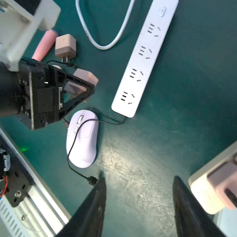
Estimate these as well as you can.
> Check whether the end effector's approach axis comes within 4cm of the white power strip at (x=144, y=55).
No.
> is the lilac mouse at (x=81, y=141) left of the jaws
Yes.
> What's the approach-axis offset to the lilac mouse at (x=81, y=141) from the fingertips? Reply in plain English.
The fingertips would draw even with the lilac mouse at (x=81, y=141) after a forward move of 0.143m.
